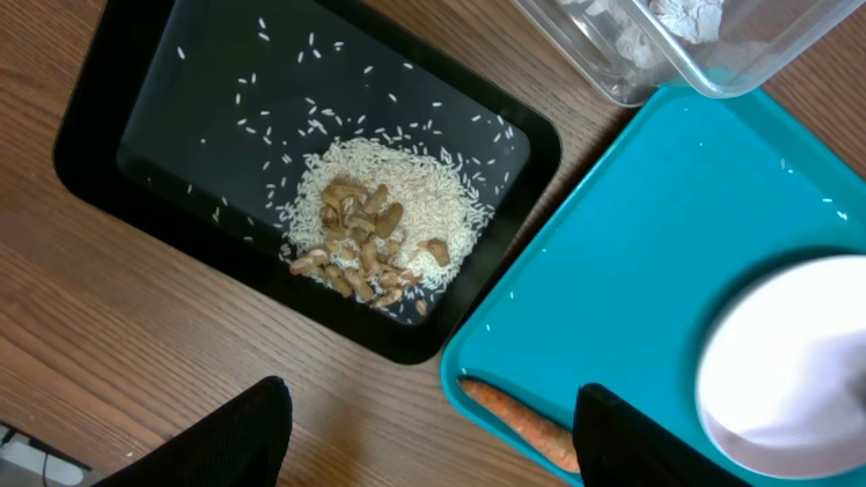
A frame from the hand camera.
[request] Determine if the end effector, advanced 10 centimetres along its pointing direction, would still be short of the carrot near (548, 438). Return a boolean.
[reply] True
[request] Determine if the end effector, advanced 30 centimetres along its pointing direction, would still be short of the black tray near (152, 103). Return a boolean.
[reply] False
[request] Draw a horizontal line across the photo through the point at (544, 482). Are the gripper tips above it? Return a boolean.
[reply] True
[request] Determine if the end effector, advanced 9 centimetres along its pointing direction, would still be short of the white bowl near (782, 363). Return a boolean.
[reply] True
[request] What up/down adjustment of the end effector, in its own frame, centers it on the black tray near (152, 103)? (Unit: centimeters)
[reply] 2.8 centimetres up
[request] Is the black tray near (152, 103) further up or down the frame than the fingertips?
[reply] Up
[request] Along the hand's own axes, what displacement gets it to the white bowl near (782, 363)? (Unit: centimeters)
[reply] 27.3 centimetres right, then 16.2 centimetres down, then 19.5 centimetres forward
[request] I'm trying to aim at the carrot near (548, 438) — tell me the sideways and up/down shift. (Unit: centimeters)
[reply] 8.8 centimetres right, then 21.1 centimetres down
